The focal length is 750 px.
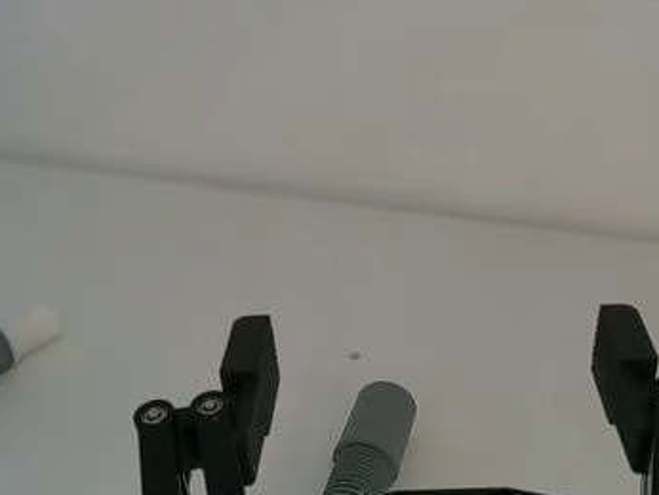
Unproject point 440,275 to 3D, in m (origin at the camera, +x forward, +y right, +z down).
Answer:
(0.436, 0.066, 0.016)

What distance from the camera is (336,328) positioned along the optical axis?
40.0cm

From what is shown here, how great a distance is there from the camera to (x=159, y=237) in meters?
0.482

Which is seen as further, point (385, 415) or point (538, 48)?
point (538, 48)

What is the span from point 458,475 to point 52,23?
39.5 cm

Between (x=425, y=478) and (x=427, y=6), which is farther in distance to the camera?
(x=427, y=6)

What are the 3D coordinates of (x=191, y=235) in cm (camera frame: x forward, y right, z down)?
(48.2, -8.5, -0.8)

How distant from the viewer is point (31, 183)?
21.66 inches

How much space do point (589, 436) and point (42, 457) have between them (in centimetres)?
24.4

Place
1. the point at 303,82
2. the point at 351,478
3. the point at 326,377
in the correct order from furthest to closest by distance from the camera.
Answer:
the point at 303,82, the point at 326,377, the point at 351,478

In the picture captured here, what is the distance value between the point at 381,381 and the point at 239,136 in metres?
0.245

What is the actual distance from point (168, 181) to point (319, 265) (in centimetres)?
15.3

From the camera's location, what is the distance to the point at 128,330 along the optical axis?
0.407 meters

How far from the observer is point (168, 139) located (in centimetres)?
54.0

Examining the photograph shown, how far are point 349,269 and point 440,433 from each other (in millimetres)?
133

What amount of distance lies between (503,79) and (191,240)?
0.215 m

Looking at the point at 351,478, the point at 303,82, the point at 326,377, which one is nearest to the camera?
the point at 351,478

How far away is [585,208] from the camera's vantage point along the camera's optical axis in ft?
1.522

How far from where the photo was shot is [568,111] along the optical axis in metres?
0.430

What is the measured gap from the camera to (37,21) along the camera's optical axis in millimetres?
517

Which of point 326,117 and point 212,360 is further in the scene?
point 326,117

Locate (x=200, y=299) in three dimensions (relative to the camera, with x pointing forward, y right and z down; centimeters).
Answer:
(42.6, -7.0, 2.9)

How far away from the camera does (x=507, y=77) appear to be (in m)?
0.429
